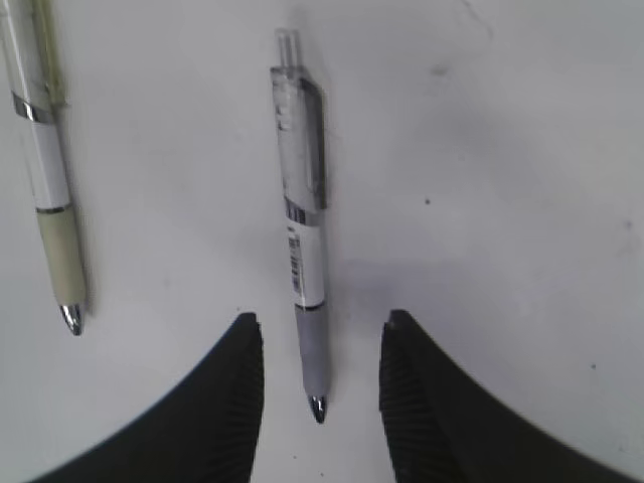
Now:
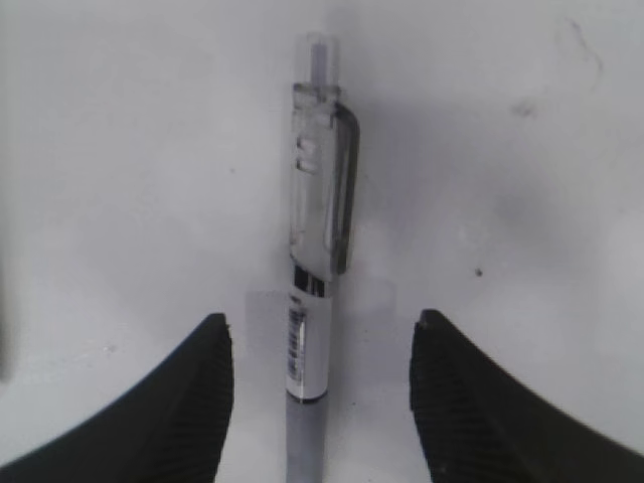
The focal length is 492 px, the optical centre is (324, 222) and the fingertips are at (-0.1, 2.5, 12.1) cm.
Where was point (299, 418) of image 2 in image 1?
[305, 321]
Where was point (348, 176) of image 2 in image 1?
[318, 133]
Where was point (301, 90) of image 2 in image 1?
[275, 71]
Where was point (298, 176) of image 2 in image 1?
[280, 135]
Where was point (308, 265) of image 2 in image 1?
[296, 201]
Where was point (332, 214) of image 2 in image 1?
[310, 164]
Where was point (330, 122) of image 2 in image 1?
[298, 92]
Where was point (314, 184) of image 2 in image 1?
[292, 139]
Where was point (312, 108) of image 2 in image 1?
[284, 84]
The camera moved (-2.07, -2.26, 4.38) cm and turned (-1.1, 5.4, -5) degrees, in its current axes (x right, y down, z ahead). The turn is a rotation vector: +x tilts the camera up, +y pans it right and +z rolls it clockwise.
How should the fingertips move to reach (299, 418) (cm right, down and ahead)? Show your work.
Match in image 1: (305, 321)
Lens distortion: small
With the camera's turn undone = (305, 321) rotated by (1.1, -5.4, 5) degrees = (250, 308)
Shift in y = 308 - 418 = -110 px
Pixels from centre = 308 - 222 = 86 px
Depth = (focal length · move down - pixels from centre · move ahead) / shift = (492 · (-2.26) - 86 · 4.38) / (-110) = (-1111.92 - 376.68) / (-110) = -1488.6 / (-110) = 13.5 cm
Right of the camera = (x - centre x) · depth / focal length = (299 - 324) · 13.5 / 492 = -0.7 cm
Down from the camera = (y - centre y) · depth / focal length = (418 - 222) · 13.5 / 492 = 5.4 cm
From the fingertips = (right, down, depth) - fingertips = (-0.7, 5.4, 13.5) - (-0.1, 2.5, 12.1) = (-0.6, 2.9, 1.4) cm
Would closing now pinch that exact spot? no
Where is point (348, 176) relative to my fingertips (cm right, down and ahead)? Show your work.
Match in image 1: (318, 133)
Lens distortion: small
With the camera's turn undone = (318, 133) rotated by (1.1, -5.4, 5) degrees = (280, 121)
Shift in x = 280 - 348 = -68 px
Pixels from centre = 280 - 324 = -44 px
Depth = (focal length · move right - pixels from centre · move ahead) / shift = (492 · (-2.07) - (-44) · 4.38) / (-68) = (-1018.44 - (-192.72)) / (-68) = -825.72 / (-68) = 12.1 cm
Right of the camera = (x - centre x) · depth / focal length = (348 - 324) · 12.1 / 492 = 0.6 cm
Down from the camera = (y - centre y) · depth / focal length = (176 - 222) · 12.1 / 492 = -1.1 cm
From the fingertips = (right, down, depth) - fingertips = (0.6, -1.1, 12.1) - (-0.1, 2.5, 12.1) = (0.7, -3.6, 0.0) cm
Would closing now pinch that exact spot? no
